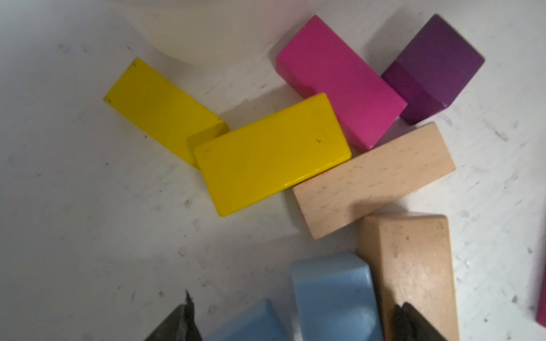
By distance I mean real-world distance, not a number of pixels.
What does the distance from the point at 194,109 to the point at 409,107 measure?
101 mm

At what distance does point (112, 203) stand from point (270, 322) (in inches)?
3.57

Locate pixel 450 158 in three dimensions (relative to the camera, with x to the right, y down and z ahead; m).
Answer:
(0.083, -0.005, 0.113)

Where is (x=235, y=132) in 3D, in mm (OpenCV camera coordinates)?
(-15, -14, 103)

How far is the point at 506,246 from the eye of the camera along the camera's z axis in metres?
0.124

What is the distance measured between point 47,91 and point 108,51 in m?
0.034

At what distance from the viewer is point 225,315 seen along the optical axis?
0.123 metres

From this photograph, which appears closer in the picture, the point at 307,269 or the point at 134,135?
the point at 307,269

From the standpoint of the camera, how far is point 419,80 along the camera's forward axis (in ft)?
0.337

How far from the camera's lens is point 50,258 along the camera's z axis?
12.6 centimetres

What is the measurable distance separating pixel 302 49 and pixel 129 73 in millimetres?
79

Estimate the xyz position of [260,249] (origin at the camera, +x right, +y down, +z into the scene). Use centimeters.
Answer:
(-0.6, 3.6, 12.5)

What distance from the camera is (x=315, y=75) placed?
11.7cm

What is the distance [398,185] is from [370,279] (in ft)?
0.139

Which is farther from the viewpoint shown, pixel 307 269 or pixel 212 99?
pixel 212 99

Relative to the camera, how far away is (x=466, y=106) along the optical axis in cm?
13.1

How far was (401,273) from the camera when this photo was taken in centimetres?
9.5

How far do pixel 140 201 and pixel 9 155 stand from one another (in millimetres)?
64

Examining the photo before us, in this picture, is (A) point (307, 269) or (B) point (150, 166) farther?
(B) point (150, 166)

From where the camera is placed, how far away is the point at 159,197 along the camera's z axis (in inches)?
5.05

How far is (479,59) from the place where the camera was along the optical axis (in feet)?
0.338
